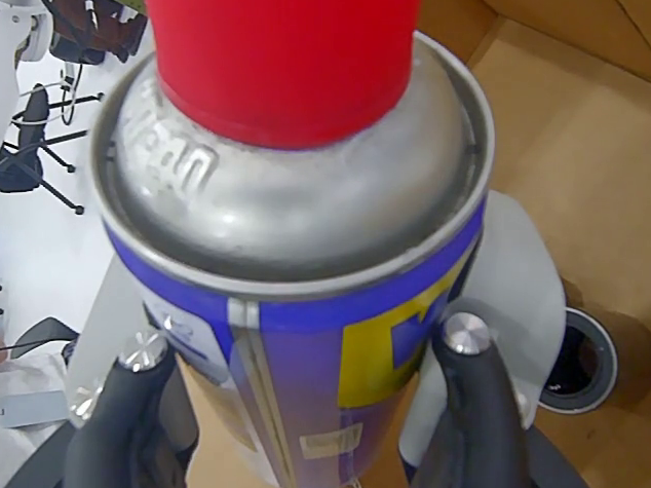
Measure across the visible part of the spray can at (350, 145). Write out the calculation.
Actual size ~ 6.1 cm
Endpoints: (98, 124), (492, 158)
Size in pixels = sqrt((492 - 98)**2 + (158 - 124)**2) = 395 px
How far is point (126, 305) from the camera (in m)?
0.10
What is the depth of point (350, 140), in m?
0.07
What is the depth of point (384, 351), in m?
0.08
